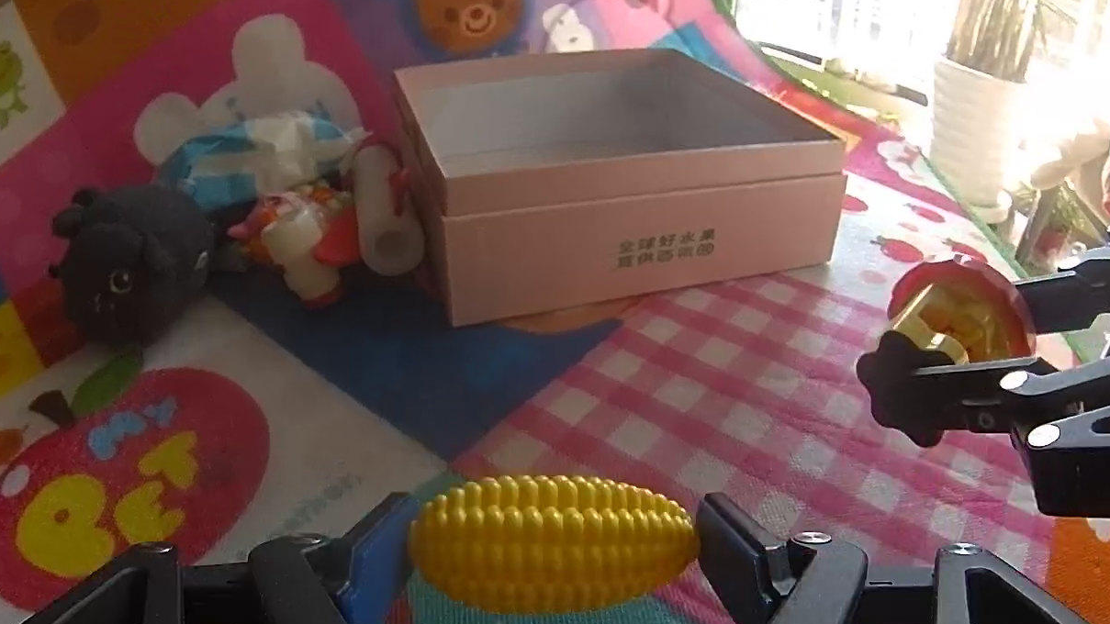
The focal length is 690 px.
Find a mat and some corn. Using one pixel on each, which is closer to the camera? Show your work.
Mat: pixel (95, 395), depth: about 25.3 cm
Corn: pixel (554, 542), depth: about 12.6 cm
Depths: 12.6 < 25.3
Closer: corn
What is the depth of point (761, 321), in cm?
29.4
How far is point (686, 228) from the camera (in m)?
0.295
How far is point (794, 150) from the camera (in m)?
0.294
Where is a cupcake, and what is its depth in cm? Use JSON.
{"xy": [962, 317], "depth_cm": 17.4}
